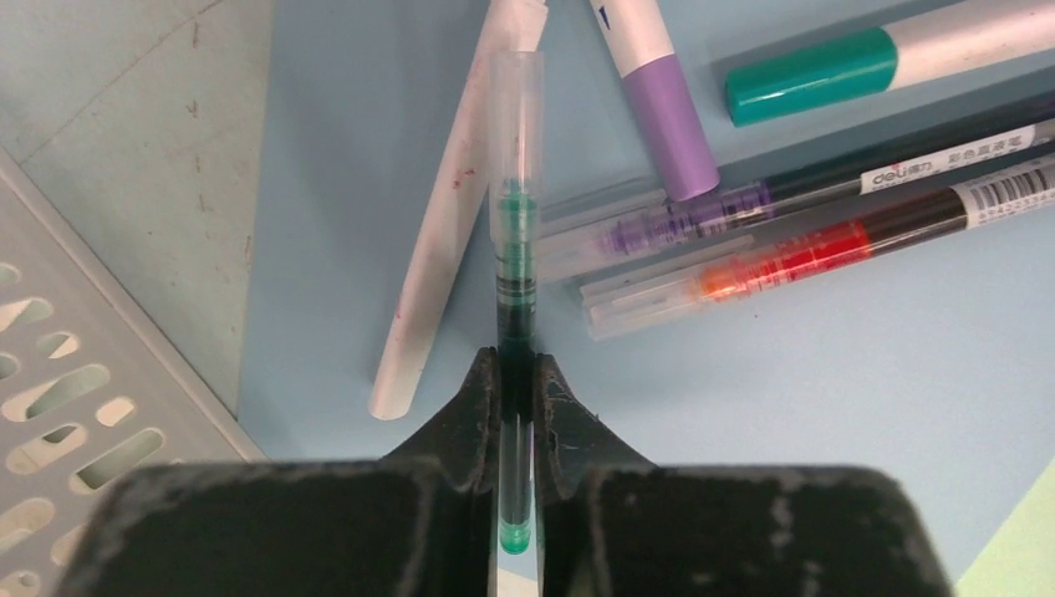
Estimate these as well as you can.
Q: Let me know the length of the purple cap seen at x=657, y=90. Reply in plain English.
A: Maybe 3 cm.
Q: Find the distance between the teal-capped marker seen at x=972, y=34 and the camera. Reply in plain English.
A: Depth: 10 cm.
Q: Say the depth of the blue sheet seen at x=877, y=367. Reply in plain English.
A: That's 13 cm.
